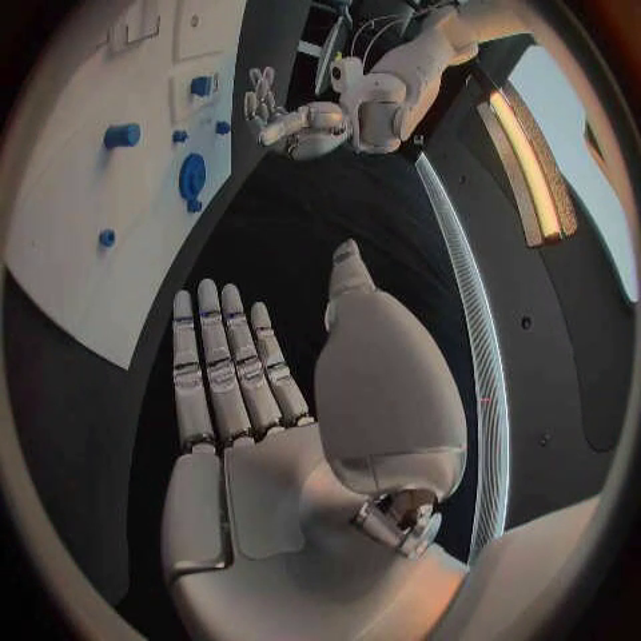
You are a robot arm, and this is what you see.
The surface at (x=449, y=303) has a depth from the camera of 51 in.
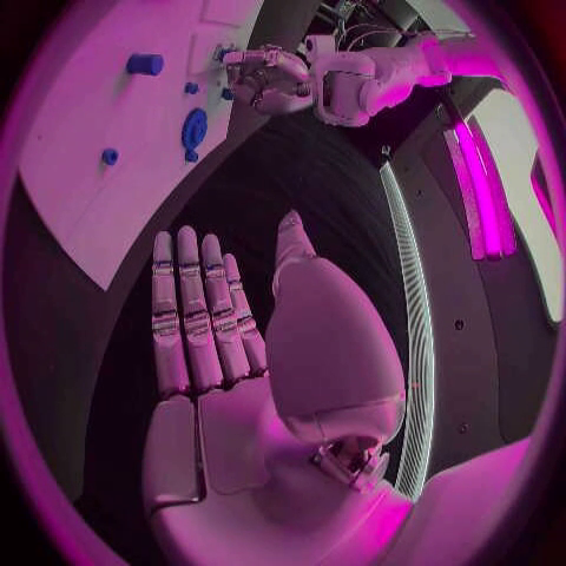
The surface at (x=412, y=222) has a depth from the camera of 63 in.
